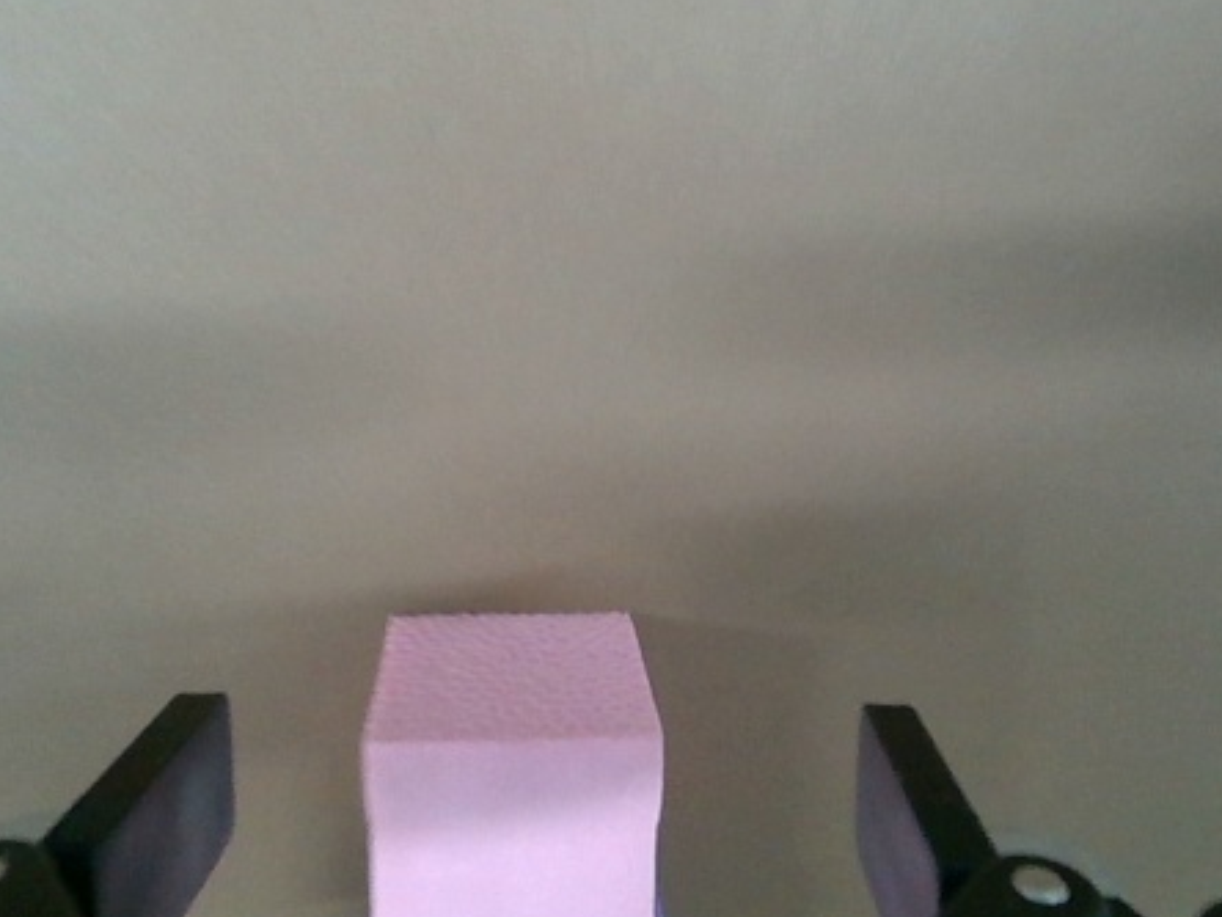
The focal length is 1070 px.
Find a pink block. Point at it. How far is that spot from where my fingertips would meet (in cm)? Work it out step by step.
Where the fingertips would meet: pixel (547, 756), depth ≈ 16.4 cm
Pink block: pixel (510, 753), depth ≈ 19.4 cm
Forward = object depth − fingertip depth = 19.4 − 16.4 = 3.0 cm
Right of the fingertips ≈ -0.9 cm
Down from the fingertips ≈ 1.0 cm
Distance = √(forward² + right² + down²) = √(3.0² + (-0.9)² + 1.0²) = 3.3 cm
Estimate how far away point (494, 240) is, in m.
0.242
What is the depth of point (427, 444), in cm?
25.0
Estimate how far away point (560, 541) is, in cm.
25.7
